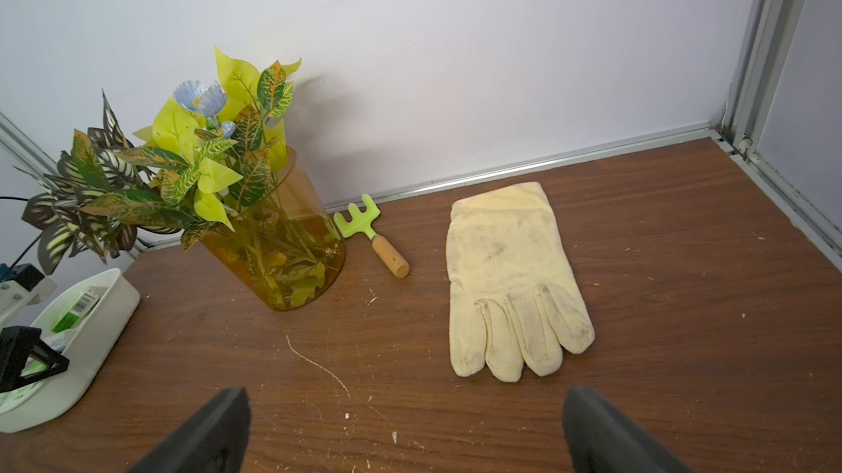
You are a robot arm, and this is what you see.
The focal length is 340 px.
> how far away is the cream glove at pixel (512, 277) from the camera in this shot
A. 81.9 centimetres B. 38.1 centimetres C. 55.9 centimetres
B.
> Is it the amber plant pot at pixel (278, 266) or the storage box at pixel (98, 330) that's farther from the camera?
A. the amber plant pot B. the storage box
B.
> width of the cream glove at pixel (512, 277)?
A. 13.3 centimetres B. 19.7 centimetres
A.
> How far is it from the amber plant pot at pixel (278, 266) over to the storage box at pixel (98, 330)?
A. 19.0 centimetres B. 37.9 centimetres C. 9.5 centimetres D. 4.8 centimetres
B.
